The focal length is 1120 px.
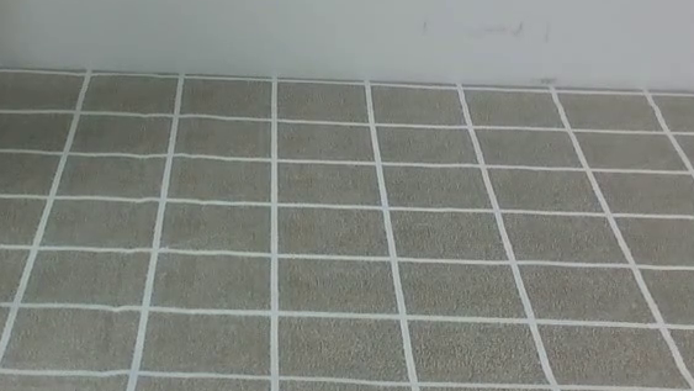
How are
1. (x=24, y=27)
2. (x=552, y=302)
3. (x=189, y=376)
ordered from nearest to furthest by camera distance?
(x=189, y=376) < (x=552, y=302) < (x=24, y=27)

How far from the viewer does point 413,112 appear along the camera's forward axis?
569mm

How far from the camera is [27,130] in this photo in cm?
52.4

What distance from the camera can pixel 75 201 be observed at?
471 mm

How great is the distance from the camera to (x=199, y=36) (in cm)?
57.7

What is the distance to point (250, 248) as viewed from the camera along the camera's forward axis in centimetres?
45.0

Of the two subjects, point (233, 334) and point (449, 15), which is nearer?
point (233, 334)

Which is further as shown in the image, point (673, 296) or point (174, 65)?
point (174, 65)

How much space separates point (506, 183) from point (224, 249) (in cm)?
13.9

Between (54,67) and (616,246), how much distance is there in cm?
29.8

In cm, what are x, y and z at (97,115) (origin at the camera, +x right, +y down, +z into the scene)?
(-12.1, -3.9, 54.2)

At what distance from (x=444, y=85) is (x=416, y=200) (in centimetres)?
12.2

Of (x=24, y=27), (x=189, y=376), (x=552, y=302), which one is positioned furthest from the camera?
(x=24, y=27)

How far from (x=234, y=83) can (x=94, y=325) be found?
0.217 m

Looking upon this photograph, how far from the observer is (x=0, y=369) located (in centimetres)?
37.1

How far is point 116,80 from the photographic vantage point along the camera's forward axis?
0.577m

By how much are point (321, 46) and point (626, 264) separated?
0.204 meters

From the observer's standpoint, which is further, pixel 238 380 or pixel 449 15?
pixel 449 15

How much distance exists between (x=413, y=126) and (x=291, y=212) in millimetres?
105

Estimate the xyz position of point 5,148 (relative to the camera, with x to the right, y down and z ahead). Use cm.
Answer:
(-15.6, -2.2, 50.6)

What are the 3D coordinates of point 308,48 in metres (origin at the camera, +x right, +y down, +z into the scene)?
(-0.020, -0.075, 0.584)

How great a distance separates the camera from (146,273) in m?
0.428

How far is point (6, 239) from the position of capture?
17.38 inches
